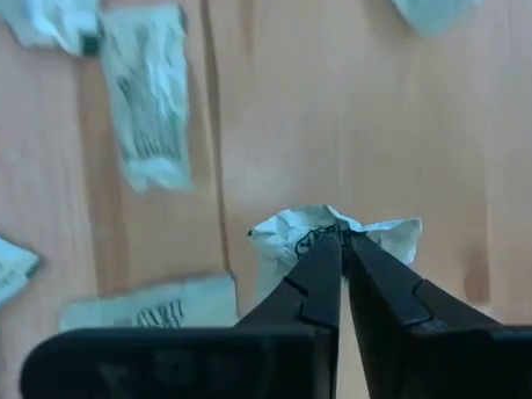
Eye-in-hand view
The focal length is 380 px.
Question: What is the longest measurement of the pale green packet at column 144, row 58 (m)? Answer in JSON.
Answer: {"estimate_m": 0.05}

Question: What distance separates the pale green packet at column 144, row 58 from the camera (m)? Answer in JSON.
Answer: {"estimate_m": 0.11}

